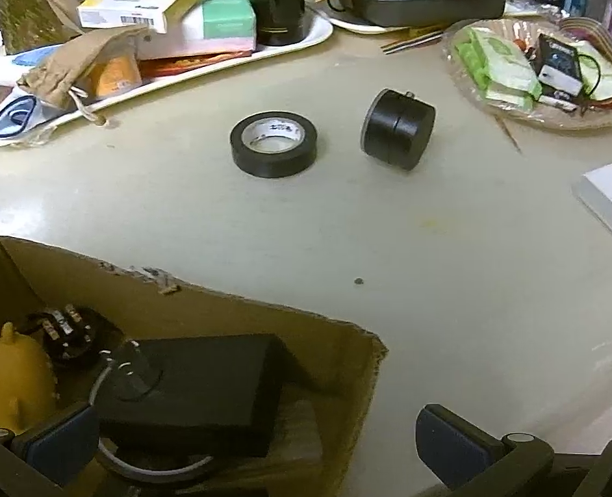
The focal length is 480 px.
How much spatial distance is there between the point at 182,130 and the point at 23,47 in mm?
302

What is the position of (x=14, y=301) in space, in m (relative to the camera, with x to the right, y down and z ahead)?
(-0.185, 0.031, 0.269)

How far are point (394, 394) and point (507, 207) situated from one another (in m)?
0.191

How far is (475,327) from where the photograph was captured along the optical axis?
29.9cm

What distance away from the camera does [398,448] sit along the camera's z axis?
250 mm

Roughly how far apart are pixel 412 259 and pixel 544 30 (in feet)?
1.425

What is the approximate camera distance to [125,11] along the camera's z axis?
44.3 cm

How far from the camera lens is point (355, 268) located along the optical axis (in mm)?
331

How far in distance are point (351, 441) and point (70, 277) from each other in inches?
7.04

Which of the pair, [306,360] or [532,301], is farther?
[532,301]

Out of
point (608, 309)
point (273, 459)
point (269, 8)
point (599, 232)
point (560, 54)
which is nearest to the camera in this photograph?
point (273, 459)

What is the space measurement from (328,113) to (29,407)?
0.362m

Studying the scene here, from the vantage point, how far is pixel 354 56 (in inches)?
21.12

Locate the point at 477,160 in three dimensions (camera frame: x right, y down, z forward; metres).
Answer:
(0.151, -0.079, 0.407)

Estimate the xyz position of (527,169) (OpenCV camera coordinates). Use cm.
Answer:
(19.8, -7.3, 40.1)

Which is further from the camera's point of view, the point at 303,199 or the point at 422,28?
the point at 422,28

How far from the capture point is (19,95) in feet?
1.373

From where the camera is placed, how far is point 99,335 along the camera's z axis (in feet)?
0.886

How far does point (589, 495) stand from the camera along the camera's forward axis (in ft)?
0.204

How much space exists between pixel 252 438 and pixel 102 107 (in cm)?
38.2

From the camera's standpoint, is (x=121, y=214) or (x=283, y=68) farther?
(x=283, y=68)

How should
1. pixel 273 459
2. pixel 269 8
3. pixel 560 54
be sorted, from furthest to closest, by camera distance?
pixel 269 8 → pixel 560 54 → pixel 273 459

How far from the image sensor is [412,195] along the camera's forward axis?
37.8 centimetres
